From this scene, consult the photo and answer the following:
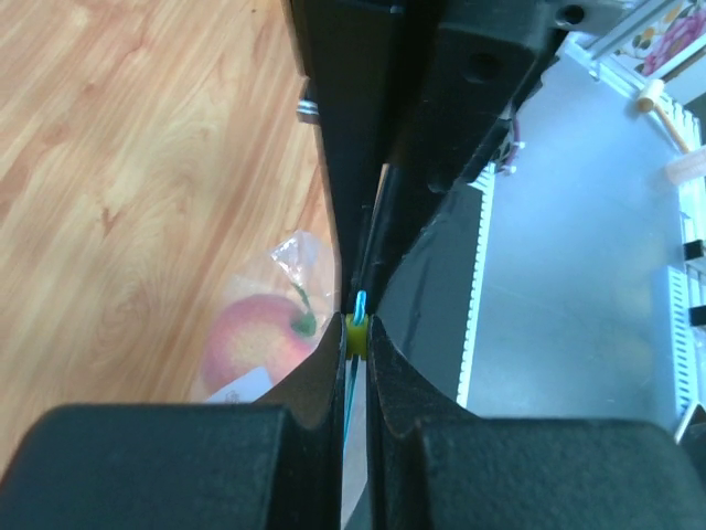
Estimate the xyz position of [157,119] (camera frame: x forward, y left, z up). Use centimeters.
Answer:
(35.3, 16.8, 12.2)

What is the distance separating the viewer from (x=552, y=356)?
47.7 centimetres

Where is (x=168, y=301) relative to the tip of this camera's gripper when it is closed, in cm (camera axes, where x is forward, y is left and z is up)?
(17.1, 14.2, -0.5)

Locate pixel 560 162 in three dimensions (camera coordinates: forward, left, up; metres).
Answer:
(0.581, -0.272, 0.143)

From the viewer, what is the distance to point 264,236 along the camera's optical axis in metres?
0.368

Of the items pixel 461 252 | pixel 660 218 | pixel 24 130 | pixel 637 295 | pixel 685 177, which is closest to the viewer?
pixel 24 130

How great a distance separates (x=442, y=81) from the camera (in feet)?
0.306

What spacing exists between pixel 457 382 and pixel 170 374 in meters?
0.254

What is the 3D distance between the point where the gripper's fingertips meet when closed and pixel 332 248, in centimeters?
25.0

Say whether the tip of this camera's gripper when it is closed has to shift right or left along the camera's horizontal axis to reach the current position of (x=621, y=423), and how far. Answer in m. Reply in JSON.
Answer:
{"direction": "right", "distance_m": 0.021}

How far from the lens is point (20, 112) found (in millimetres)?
309

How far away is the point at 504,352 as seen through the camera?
1.470 ft

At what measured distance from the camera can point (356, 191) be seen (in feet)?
0.412

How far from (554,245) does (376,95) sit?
0.488m

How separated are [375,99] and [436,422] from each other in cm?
8.6

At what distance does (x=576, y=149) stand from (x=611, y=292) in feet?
0.679

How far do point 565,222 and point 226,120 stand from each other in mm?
425

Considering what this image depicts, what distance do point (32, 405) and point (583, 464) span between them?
0.335m

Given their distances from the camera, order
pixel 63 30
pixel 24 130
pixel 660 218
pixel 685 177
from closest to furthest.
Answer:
pixel 24 130 < pixel 63 30 < pixel 660 218 < pixel 685 177

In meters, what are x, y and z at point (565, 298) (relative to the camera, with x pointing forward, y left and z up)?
(0.512, -0.245, -0.036)

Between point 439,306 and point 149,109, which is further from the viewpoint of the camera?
point 439,306

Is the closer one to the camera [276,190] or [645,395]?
[276,190]

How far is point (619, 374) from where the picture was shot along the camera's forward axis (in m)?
0.520

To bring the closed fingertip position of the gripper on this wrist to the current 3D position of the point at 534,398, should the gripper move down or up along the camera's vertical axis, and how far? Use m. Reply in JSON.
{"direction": "down", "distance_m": 0.116}

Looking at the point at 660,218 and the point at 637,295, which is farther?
the point at 660,218

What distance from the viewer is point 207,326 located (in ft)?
1.078

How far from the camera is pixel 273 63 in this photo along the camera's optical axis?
0.420 meters
